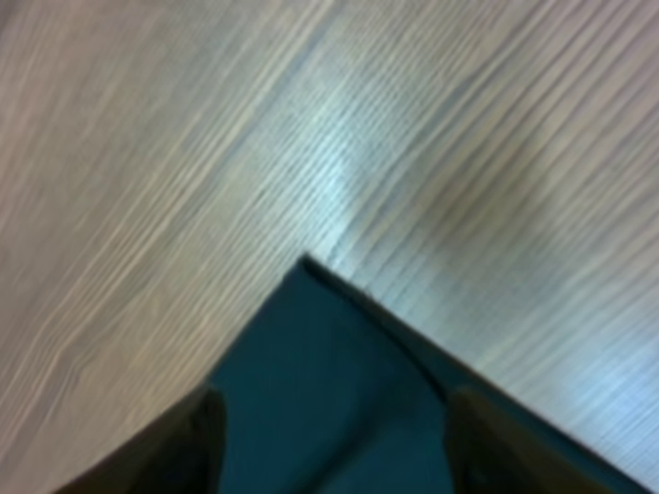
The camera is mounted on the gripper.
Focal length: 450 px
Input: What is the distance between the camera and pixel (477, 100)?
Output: 25.0 cm
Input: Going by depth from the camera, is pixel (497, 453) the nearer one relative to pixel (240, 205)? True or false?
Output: true
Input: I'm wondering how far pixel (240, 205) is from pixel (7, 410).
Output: 25.6 cm
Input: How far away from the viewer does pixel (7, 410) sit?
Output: 34.6 cm
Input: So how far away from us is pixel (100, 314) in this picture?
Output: 31.6 cm
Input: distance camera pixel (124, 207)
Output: 29.8 cm
